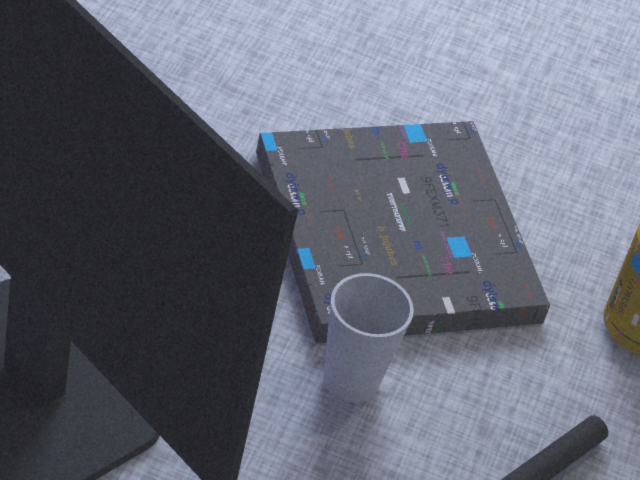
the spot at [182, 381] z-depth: 1.45 metres
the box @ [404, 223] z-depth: 1.88 metres
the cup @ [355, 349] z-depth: 1.69 metres
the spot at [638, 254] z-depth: 1.78 metres
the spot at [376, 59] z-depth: 2.08 metres
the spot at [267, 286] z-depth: 1.31 metres
